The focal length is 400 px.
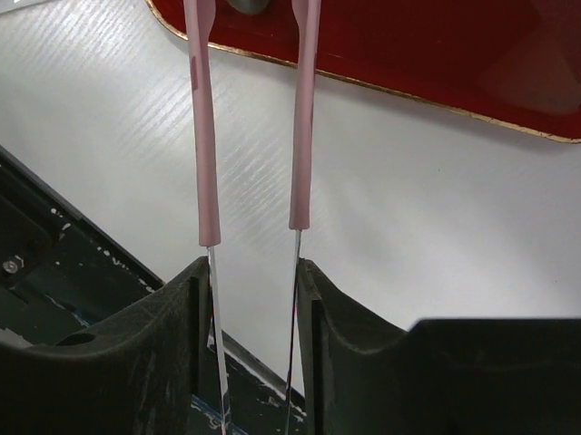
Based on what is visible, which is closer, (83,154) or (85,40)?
(85,40)

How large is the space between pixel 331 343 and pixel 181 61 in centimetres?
18.2

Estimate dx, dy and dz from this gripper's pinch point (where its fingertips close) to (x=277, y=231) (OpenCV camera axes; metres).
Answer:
(0.005, -0.009, 0.102)

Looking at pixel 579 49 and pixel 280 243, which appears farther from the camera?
pixel 280 243

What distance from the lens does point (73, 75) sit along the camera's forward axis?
20.7 cm

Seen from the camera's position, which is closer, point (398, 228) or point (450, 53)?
point (450, 53)

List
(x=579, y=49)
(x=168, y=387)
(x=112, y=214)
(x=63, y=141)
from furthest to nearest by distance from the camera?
(x=112, y=214), (x=63, y=141), (x=579, y=49), (x=168, y=387)

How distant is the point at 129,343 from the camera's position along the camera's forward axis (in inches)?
2.61

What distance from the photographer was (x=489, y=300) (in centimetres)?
26.9

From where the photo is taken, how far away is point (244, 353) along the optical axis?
30.5 cm

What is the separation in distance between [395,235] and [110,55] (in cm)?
19.3

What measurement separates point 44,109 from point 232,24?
0.395ft

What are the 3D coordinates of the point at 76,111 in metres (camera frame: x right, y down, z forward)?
(-0.122, -0.060, 0.217)

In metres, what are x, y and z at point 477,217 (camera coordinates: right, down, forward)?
(0.111, 0.000, 0.240)

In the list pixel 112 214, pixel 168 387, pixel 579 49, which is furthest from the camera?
pixel 112 214

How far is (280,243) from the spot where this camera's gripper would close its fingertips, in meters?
0.11

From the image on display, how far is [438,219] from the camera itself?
0.792ft

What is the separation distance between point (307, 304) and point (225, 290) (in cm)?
18.3

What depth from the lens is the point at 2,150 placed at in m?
0.23

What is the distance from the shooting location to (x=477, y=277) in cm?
26.1

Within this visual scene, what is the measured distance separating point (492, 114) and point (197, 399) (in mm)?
296

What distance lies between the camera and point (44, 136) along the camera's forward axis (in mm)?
224

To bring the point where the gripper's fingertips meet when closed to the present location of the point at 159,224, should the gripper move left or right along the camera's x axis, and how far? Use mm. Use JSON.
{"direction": "left", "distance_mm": 72}

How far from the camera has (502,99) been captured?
0.669 feet

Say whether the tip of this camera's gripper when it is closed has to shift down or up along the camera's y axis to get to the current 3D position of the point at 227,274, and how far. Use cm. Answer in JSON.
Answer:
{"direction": "down", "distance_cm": 2.1}

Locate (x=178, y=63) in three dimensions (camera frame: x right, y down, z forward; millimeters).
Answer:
(-59, -81, 203)

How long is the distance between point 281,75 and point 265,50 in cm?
2.1
